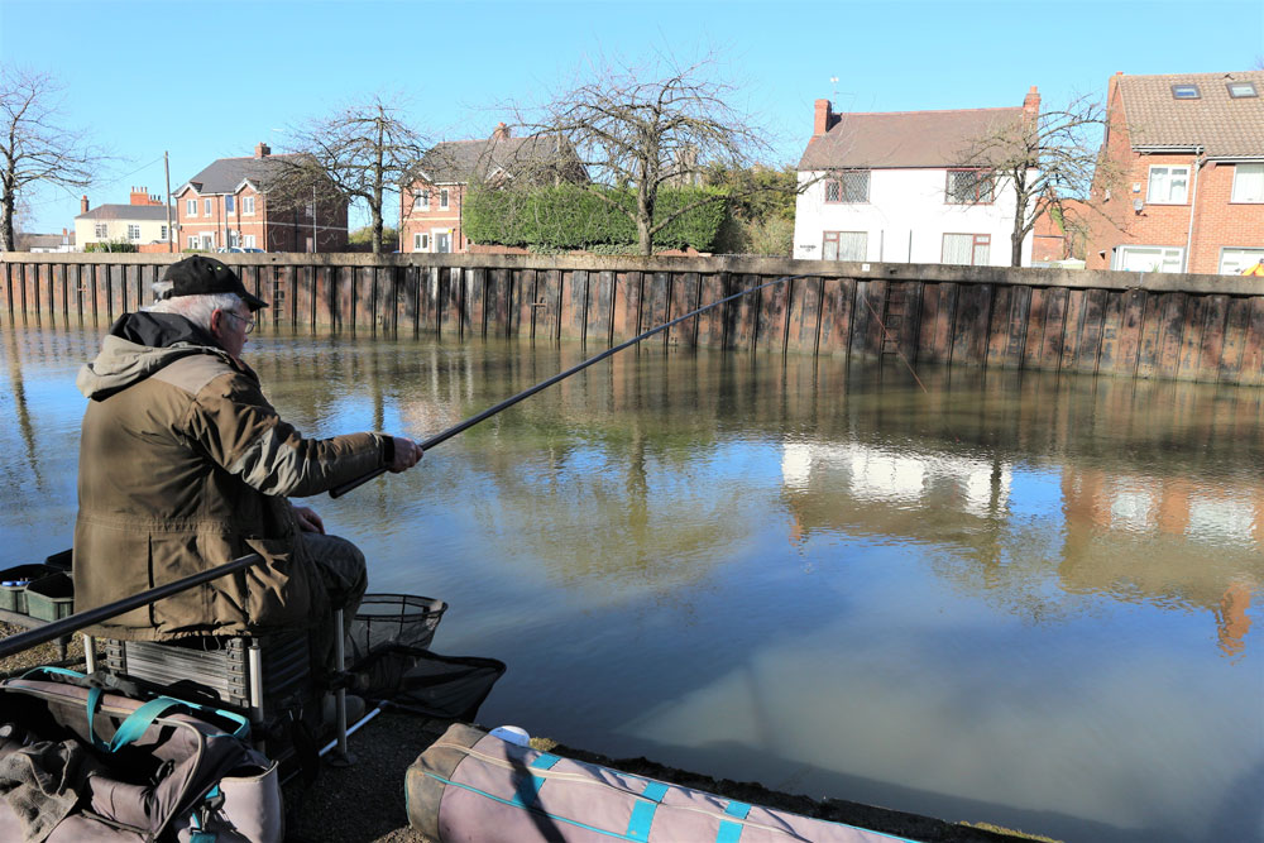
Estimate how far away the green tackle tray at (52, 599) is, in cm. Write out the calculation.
Edges: (49, 574), (49, 622)
Physical size ≈ 17.6 cm
Apparent size = 622 - 574 = 48 px
Focal length ≈ 970 px
Depth = focal length * physical size / apparent size = 970 * 17.6 / 48 = 355.7 cm
